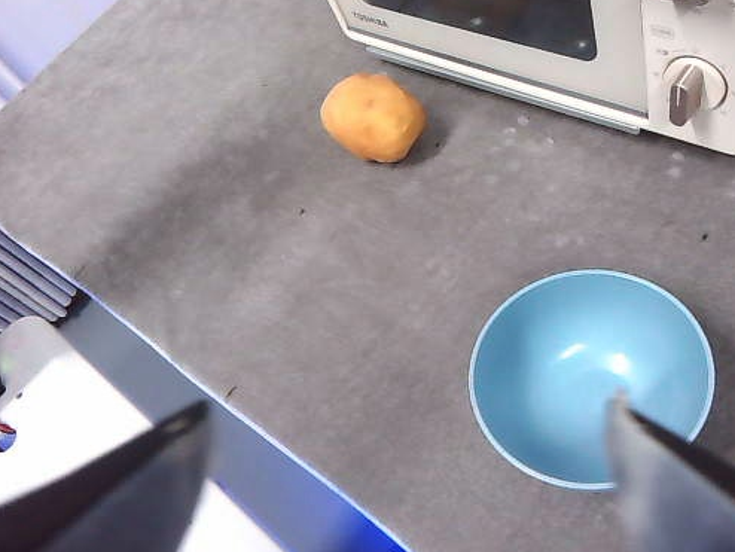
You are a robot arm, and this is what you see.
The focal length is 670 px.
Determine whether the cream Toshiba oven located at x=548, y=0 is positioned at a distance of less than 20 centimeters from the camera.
No
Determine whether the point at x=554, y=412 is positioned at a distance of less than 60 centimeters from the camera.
Yes
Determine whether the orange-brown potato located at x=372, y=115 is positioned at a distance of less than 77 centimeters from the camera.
Yes
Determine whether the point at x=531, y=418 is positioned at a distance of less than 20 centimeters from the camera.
No
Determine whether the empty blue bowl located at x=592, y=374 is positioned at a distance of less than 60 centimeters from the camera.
Yes
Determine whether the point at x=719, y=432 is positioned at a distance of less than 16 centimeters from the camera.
No
